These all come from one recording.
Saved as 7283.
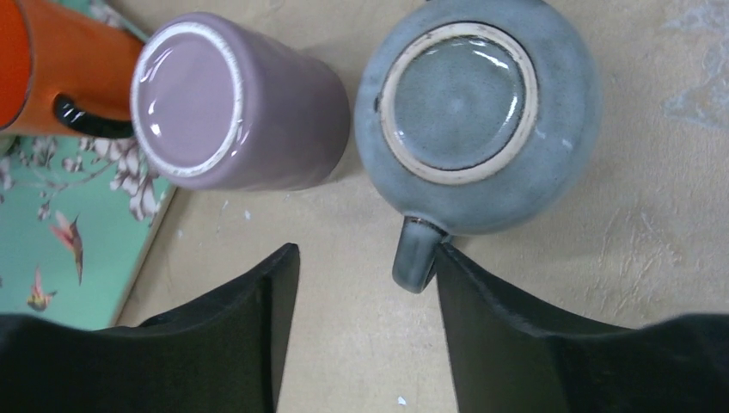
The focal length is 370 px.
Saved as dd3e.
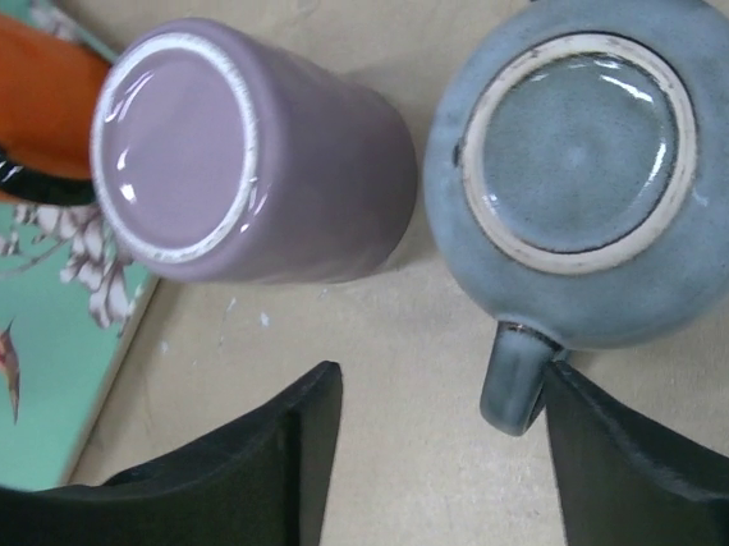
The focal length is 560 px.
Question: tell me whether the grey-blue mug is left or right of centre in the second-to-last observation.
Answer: right

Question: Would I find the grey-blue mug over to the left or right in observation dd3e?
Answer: right

